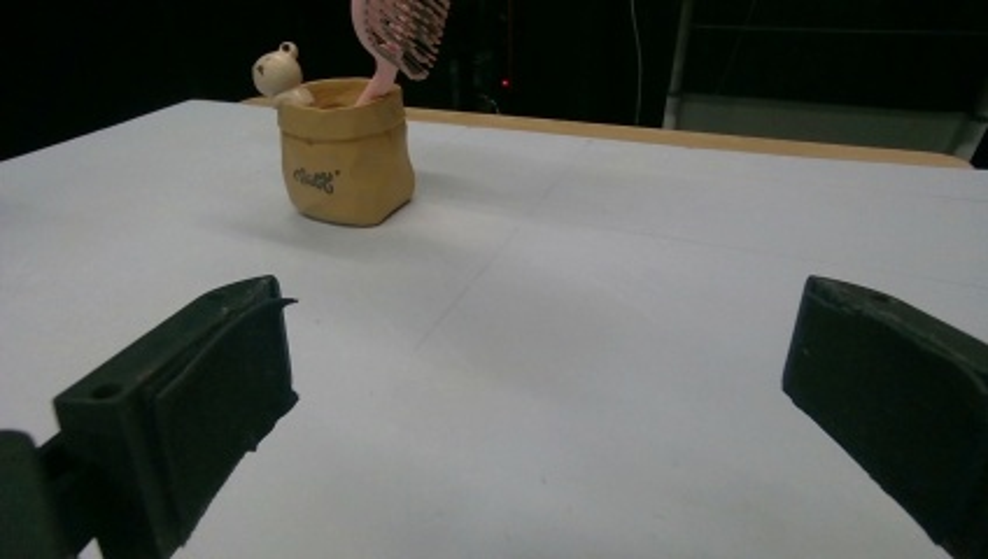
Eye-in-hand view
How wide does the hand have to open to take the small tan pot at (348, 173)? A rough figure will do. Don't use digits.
seventy-seven millimetres
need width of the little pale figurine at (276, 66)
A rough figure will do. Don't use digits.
twenty-five millimetres
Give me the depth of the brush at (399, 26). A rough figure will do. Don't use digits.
two hundred seventy millimetres
